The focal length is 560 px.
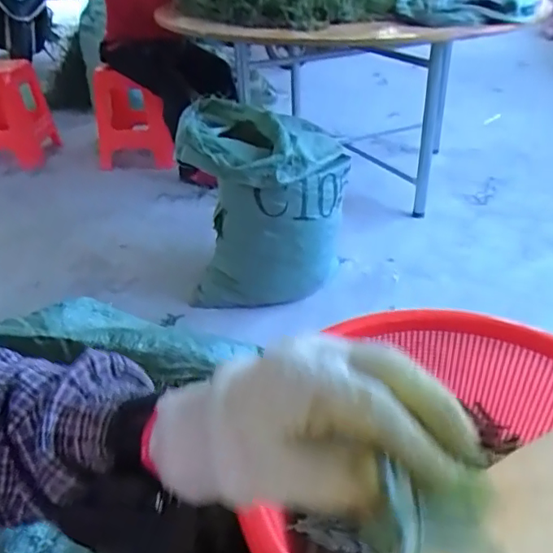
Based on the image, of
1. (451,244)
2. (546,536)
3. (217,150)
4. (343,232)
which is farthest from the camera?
(343,232)

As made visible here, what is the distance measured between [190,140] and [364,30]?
569 mm

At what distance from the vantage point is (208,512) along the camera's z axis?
686 mm

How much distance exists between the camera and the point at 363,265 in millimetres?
1892

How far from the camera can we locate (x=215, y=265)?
1669 millimetres

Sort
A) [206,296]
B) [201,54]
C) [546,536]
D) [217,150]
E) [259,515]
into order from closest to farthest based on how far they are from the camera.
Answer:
[546,536] < [259,515] < [217,150] < [206,296] < [201,54]

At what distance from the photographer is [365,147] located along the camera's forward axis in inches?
101.66

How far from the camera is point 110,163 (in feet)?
8.258

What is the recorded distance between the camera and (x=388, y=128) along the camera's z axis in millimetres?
2565

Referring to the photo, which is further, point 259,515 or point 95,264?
point 95,264

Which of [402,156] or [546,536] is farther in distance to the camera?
[402,156]

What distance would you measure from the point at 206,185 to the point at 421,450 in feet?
6.954

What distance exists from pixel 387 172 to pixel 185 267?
873 millimetres

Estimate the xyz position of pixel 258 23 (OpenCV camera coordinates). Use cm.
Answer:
(-5.2, -71.8, 158.1)

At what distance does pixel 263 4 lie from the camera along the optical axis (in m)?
1.618

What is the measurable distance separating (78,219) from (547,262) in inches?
70.01

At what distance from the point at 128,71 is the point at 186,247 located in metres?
0.771

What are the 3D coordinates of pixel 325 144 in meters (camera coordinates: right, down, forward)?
(0.136, -0.364, 1.538)

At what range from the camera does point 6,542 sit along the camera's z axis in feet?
1.731

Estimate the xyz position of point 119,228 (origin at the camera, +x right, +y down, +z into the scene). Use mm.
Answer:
(-622, -189, 2218)

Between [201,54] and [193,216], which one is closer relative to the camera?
[193,216]

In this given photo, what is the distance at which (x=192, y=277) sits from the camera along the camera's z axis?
1883 mm

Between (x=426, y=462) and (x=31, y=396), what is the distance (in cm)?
24.2
